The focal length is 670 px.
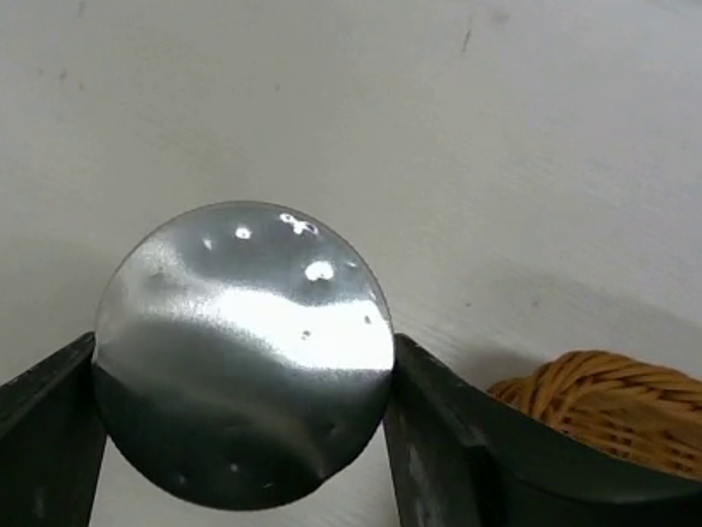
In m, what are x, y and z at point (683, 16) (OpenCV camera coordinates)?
(0.171, -0.128, 0.370)

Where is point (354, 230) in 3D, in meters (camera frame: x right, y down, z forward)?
(0.001, -0.015, 0.317)

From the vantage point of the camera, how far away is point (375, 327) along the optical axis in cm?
13.2

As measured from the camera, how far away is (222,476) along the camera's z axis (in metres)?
0.123

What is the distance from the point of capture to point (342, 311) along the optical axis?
5.11 inches

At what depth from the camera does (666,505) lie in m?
0.044

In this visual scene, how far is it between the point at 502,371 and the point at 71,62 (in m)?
0.249

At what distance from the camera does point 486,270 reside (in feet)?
1.067

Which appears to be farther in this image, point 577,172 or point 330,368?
point 577,172

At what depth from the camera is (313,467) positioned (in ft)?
0.413

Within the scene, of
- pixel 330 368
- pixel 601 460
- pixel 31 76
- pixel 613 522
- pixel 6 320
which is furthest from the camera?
pixel 31 76

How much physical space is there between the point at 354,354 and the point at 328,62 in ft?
0.760

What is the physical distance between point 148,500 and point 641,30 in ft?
1.095

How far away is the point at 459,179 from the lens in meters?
0.331

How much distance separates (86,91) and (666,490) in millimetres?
303

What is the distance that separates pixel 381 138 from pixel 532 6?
0.108 meters

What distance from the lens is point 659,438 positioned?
0.311m

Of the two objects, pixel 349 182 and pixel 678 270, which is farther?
pixel 678 270

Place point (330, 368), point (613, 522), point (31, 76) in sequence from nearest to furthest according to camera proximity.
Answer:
point (613, 522)
point (330, 368)
point (31, 76)

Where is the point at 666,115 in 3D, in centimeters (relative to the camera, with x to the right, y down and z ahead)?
(15.7, -7.4, 35.6)

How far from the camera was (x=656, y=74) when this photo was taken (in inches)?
14.17

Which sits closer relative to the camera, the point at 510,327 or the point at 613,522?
the point at 613,522

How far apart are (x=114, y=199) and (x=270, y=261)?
197 millimetres
